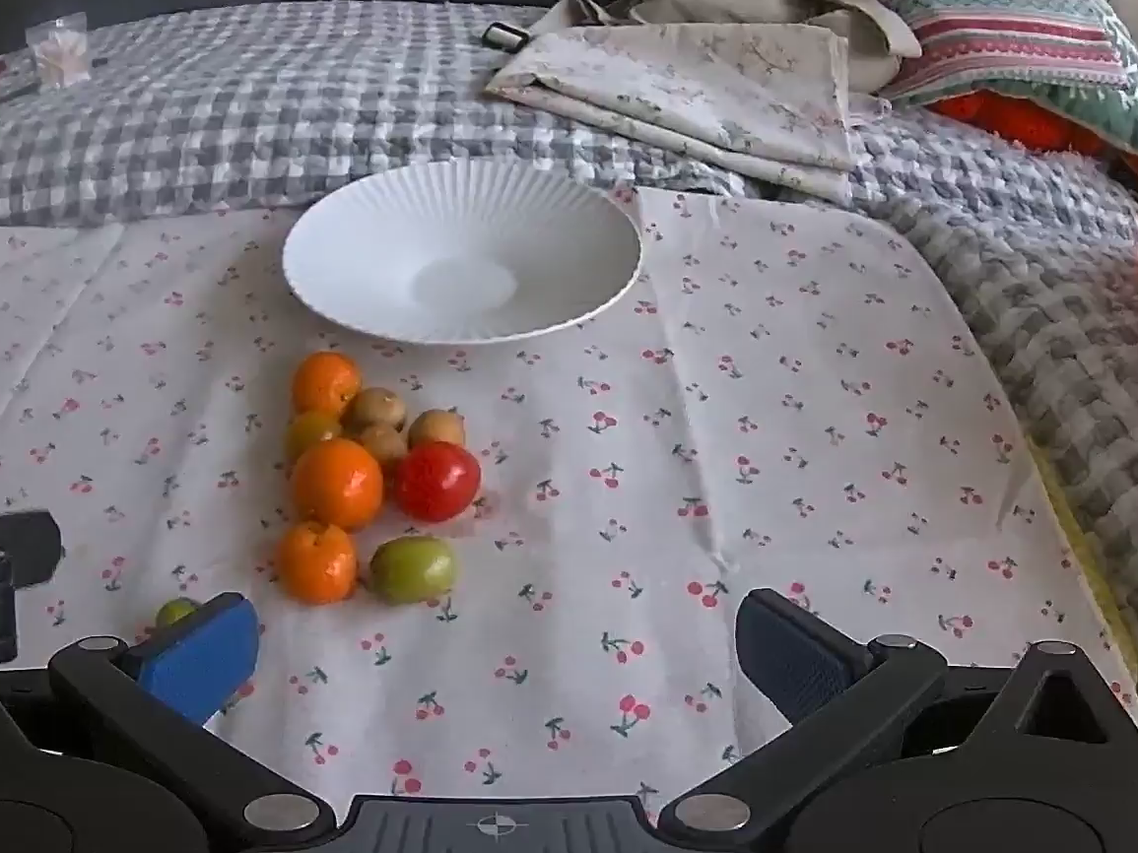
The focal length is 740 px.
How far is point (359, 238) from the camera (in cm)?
46.0
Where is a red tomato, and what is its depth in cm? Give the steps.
Location: (439, 476)
Opposite edges: (393, 481), (480, 481)
Span in pixels = 480 - 393 = 87 px
Actual span ≈ 3.8 cm
Distance = focal length * actual span / span in pixels = 740 * 3.8 / 87 = 32.3 cm
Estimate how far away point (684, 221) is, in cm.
49.9
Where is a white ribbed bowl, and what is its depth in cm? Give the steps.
Location: (435, 253)
Opposite edges: (282, 262), (640, 242)
Span in pixels = sqrt((640 - 282)^2 + (262 - 242)^2) = 359 px
Actual span ≈ 21.4 cm
Distance = focal length * actual span / span in pixels = 740 * 21.4 / 359 = 44.1 cm
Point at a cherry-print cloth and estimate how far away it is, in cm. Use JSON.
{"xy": [784, 413], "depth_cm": 37.8}
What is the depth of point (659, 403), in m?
0.385
